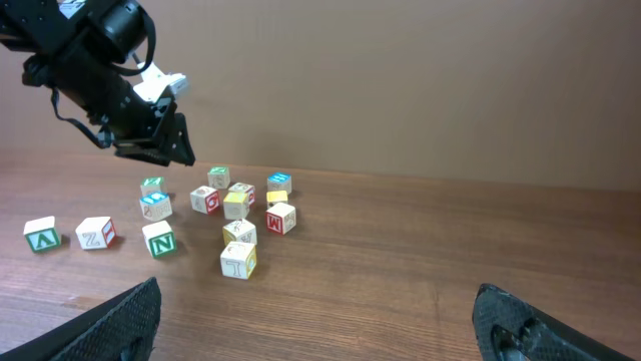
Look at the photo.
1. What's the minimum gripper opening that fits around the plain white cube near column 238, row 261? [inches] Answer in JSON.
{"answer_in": 1.6}
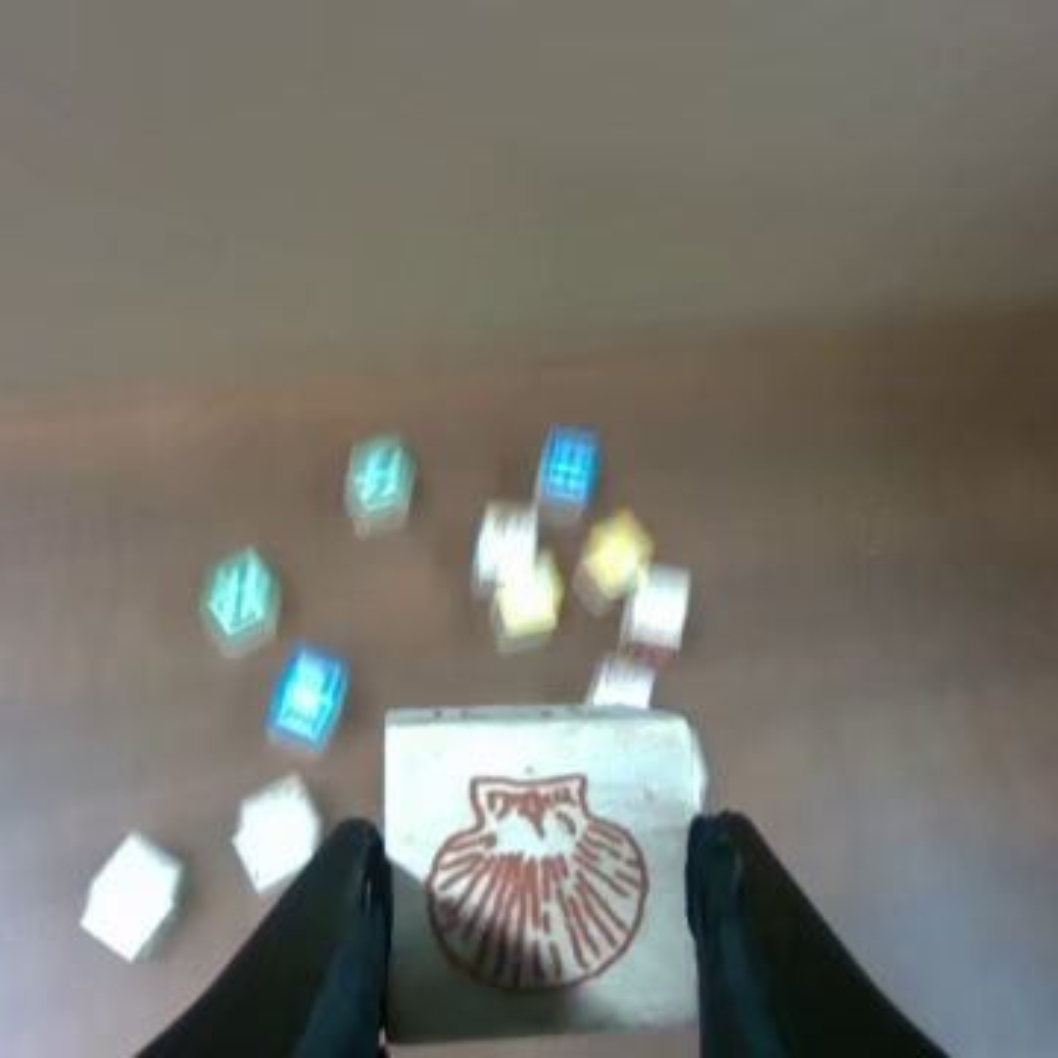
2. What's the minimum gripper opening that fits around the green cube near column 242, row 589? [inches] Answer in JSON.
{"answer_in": 1.3}
